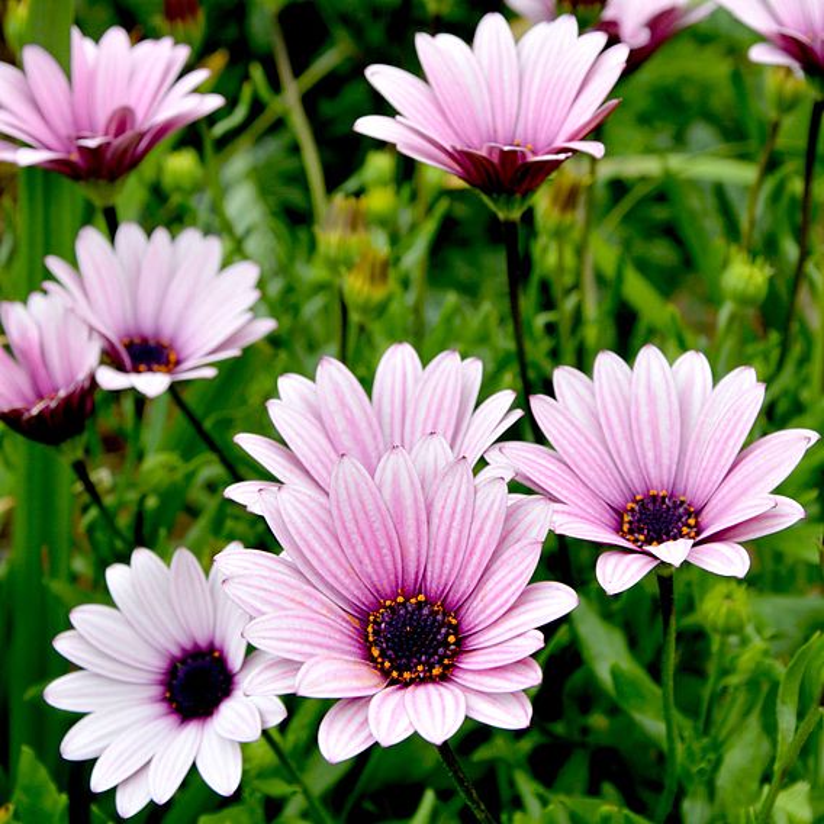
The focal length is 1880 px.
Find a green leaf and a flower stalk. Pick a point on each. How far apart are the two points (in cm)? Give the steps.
Green leaf: at (794, 689), depth ≈ 36.1 cm
Flower stalk: at (668, 691), depth ≈ 36.3 cm
Difference in the image plane ≈ 2.4 cm
Depth difference = 36.3 - 36.1 = 0.2 cm
Distance = √(difference in the image plane² + depth difference²) = √(2.4² + 0.2²) = 2.4 cm
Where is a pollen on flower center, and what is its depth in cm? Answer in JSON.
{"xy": [412, 640], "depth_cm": 33.7}
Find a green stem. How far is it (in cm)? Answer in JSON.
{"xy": [805, 225], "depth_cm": 45.5}
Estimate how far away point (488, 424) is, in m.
0.352
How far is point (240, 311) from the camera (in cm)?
43.5
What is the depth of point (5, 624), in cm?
48.9
